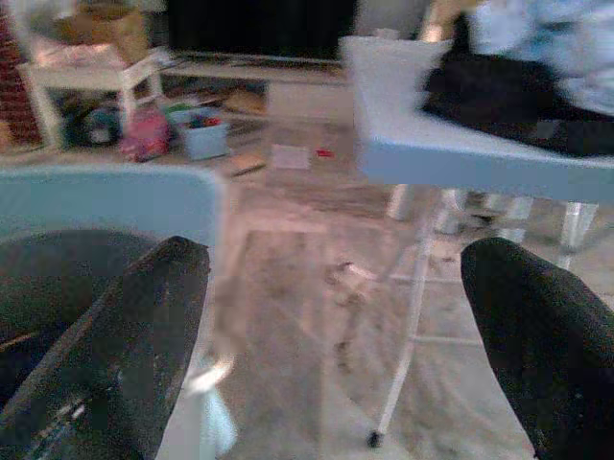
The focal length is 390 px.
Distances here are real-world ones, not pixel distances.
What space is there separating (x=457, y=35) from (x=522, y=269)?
0.613 meters

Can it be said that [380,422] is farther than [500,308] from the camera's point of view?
Yes

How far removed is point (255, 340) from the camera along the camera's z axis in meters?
1.034

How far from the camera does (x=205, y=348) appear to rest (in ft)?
1.102

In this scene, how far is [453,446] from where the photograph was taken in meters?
0.852

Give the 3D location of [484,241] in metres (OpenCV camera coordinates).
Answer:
(0.043, 0.004, 0.094)

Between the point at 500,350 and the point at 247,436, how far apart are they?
34.79 inches

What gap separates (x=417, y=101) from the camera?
47.1 centimetres

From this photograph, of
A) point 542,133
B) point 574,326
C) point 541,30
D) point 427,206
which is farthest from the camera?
point 427,206

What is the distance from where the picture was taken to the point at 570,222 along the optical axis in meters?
0.863

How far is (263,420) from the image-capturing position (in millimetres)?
868

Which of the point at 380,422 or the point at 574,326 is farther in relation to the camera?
the point at 380,422

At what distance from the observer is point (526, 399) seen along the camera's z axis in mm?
75

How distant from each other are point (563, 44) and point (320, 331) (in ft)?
2.746

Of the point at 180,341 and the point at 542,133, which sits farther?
the point at 542,133

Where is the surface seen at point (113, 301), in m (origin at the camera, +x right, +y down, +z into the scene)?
(-0.034, 0.013, 0.068)

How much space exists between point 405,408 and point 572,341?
3.157 feet

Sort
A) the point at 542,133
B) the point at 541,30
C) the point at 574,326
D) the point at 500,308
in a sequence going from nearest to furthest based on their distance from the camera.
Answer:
the point at 574,326
the point at 500,308
the point at 542,133
the point at 541,30

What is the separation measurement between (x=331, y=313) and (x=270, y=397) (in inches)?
12.20

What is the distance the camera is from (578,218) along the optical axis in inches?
33.78

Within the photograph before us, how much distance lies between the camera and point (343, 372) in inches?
38.61

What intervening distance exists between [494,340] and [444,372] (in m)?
1.027

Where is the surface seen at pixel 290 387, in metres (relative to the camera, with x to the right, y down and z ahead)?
(-0.042, 0.391, 0.935)
